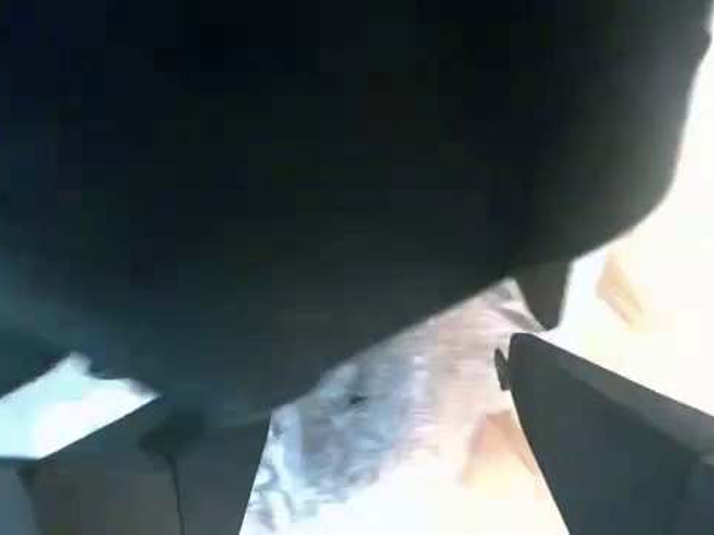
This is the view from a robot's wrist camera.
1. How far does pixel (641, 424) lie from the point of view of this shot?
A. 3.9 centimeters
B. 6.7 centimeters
B
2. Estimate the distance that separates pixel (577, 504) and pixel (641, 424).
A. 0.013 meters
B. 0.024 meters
B
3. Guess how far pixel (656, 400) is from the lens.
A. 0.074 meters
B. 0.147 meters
A
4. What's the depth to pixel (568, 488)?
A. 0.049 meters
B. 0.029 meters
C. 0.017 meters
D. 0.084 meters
D
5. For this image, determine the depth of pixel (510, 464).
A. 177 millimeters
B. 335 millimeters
A
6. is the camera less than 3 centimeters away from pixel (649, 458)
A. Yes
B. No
B
